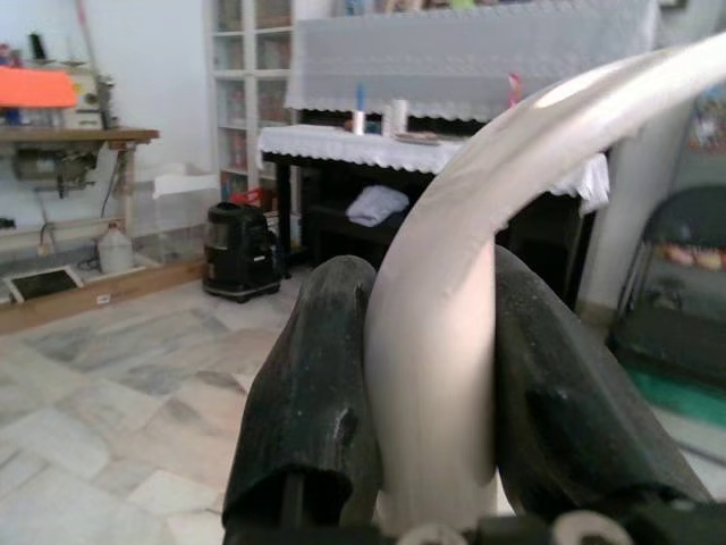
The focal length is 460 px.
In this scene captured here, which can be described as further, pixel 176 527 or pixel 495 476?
pixel 176 527

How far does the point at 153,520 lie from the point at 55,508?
202 millimetres

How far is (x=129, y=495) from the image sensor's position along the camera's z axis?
95.7 cm

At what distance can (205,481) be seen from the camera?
3.287 feet

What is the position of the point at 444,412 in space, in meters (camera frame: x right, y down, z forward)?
(0.011, 0.021, 0.066)

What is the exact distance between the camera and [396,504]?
7.1 cm

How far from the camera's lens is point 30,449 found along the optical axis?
1.054 m

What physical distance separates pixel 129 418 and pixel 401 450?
1305mm

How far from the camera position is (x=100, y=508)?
92.9cm

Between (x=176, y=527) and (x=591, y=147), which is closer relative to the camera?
(x=591, y=147)

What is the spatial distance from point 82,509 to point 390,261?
3.731 feet

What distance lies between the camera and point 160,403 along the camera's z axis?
1.231m

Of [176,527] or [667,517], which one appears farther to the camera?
[176,527]

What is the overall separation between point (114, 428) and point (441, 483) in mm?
1288

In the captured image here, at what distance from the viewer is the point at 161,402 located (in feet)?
4.039

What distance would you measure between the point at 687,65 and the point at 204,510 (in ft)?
3.553

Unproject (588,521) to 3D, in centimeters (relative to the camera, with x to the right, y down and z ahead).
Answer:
(3.8, 4.3, 7.8)

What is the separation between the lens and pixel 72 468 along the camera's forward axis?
1012mm

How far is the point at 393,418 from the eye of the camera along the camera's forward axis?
2.65 inches

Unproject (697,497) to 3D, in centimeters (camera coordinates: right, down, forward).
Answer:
(5.6, 3.9, 7.8)
